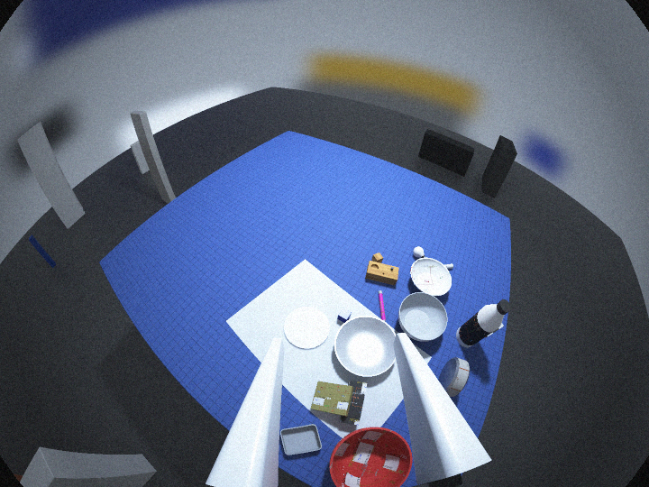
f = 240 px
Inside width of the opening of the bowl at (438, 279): 0.114 m
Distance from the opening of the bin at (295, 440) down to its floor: 0.017 m
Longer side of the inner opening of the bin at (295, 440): 0.068 m
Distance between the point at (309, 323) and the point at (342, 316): 0.078 m
